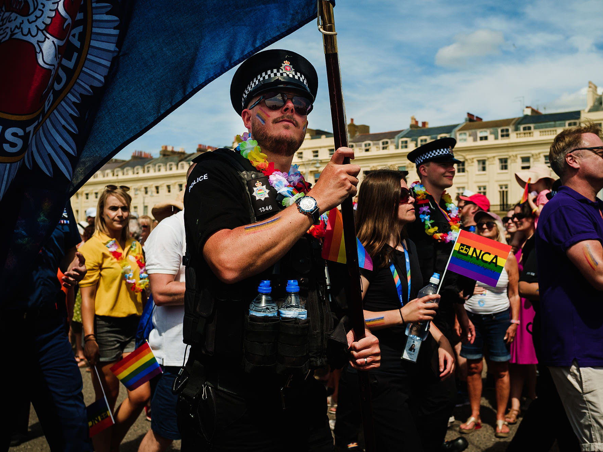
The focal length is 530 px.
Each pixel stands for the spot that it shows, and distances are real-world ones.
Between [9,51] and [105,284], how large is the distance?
342 cm

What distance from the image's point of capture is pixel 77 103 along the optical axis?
2.36 meters

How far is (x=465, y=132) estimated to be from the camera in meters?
57.8

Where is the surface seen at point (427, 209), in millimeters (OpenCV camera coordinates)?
(1235, -159, 5166)

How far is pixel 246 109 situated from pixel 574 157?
2278 millimetres

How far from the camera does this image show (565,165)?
3.54 meters

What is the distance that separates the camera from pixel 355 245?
2277 mm

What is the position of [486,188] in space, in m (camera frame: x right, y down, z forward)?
(19.25, -3.91, 54.51)

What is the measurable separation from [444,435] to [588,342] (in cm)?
129

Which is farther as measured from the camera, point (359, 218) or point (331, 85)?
point (359, 218)

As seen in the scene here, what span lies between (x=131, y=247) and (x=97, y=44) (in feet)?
11.5

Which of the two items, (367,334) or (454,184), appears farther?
(454,184)

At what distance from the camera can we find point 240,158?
2362 mm

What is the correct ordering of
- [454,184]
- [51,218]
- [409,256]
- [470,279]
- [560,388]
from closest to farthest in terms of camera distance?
1. [51,218]
2. [560,388]
3. [409,256]
4. [470,279]
5. [454,184]

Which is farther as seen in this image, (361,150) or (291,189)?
(361,150)

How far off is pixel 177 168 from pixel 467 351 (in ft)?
233

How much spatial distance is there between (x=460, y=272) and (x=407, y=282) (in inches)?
20.2

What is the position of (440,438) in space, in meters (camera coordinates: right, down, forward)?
(0.99, 1.52, 3.75)

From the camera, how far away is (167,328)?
3.71 metres

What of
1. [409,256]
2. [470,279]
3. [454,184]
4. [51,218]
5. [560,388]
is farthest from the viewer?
[454,184]

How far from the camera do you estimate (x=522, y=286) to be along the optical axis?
15.8ft

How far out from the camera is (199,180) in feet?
7.12

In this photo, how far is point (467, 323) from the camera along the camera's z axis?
5.42 m
